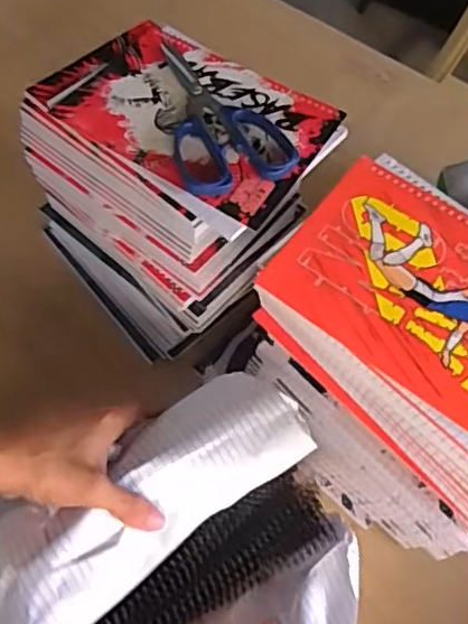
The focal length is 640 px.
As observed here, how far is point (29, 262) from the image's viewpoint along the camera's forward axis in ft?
2.279

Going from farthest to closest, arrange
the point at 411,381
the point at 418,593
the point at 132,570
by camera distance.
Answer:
the point at 418,593
the point at 132,570
the point at 411,381

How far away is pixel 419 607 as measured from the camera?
1.897ft

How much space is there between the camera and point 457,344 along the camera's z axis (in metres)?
0.424

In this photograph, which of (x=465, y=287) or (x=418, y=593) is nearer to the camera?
(x=465, y=287)

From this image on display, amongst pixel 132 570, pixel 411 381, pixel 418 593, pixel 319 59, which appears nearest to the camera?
pixel 411 381

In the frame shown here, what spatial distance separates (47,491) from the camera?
441 mm

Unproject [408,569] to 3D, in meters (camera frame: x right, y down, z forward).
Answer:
(0.137, 0.199, 0.584)

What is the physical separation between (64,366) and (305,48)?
560 millimetres

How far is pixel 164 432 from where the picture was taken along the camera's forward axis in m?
0.502

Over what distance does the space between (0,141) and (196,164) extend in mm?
369

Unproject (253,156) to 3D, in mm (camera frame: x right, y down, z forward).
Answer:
(15, -118, 473)

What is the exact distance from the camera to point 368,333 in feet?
1.386

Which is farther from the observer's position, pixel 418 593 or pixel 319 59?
pixel 319 59

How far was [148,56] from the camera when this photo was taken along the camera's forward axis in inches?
21.44

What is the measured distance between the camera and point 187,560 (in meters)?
0.484

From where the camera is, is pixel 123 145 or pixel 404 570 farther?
pixel 404 570

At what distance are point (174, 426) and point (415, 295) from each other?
7.96 inches

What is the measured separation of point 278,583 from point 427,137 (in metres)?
0.585

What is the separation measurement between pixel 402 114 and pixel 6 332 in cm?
58.5

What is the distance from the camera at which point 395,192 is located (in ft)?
1.571

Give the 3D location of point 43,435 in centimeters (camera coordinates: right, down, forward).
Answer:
(-13.1, 8.1, 45.3)

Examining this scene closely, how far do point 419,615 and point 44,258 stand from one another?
0.470 metres
